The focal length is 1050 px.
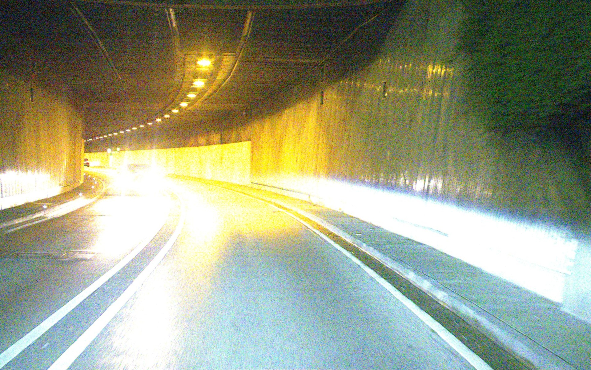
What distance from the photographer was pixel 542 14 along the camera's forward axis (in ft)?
32.4

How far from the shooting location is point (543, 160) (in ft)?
37.2

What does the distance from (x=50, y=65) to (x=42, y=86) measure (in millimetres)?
1662

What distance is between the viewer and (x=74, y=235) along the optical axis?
22365mm

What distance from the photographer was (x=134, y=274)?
14.7 metres

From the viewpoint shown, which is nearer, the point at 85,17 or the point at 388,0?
the point at 388,0

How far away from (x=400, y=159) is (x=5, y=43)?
11.6 m

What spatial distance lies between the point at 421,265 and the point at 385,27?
10379 mm

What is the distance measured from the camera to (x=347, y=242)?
2149 centimetres

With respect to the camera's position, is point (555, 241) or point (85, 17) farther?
point (85, 17)

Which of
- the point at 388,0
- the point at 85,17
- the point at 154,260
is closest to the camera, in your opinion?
the point at 154,260

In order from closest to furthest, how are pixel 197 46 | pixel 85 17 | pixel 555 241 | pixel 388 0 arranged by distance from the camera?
pixel 555 241 → pixel 388 0 → pixel 85 17 → pixel 197 46

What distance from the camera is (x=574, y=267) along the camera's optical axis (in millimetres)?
10082

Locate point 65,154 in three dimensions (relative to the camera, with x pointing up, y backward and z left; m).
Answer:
(1.04, -40.57, 8.79)

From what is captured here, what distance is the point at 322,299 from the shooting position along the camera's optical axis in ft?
40.0

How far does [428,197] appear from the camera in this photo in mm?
18352

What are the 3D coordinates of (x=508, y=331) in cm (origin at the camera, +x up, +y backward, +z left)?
(-131, -928, -189)

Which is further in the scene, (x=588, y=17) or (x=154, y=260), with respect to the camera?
(x=154, y=260)

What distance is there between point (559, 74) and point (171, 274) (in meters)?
7.49

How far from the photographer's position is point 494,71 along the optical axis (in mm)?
10682

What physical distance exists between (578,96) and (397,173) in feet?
44.1

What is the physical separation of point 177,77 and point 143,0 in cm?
1745

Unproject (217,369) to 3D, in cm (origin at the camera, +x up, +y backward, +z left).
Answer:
(-141, -794, 57)
